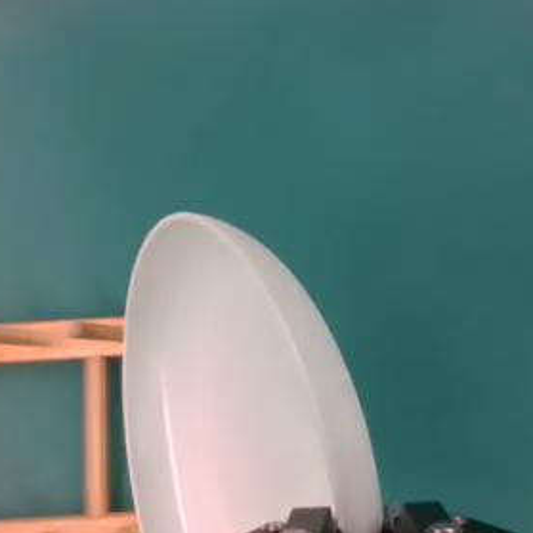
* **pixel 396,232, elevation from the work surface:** 0.0 centimetres.
